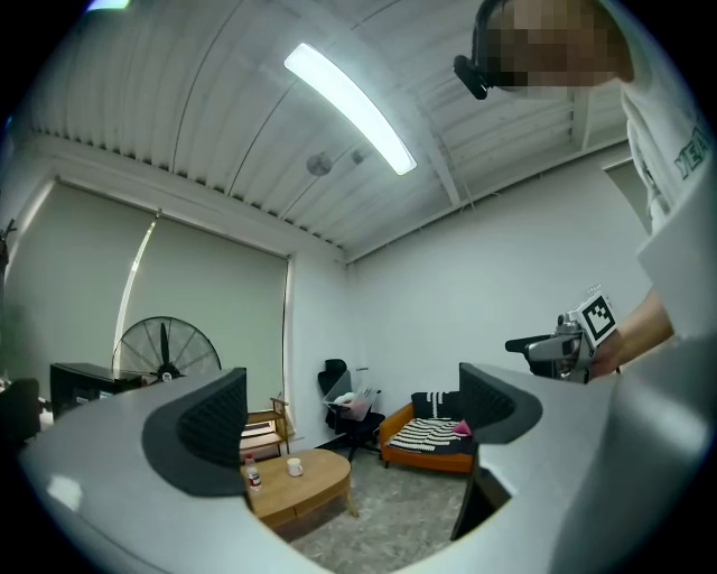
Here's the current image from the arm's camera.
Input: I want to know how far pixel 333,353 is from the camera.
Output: 2.18 metres
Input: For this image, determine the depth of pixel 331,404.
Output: 1.53 metres
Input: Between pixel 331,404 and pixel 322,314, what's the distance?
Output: 1.13 metres
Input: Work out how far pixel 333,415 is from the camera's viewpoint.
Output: 1.65 metres
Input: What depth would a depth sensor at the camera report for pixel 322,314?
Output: 2.26 metres
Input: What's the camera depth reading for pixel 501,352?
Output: 1.38 metres
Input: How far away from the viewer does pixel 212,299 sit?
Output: 1.42 metres
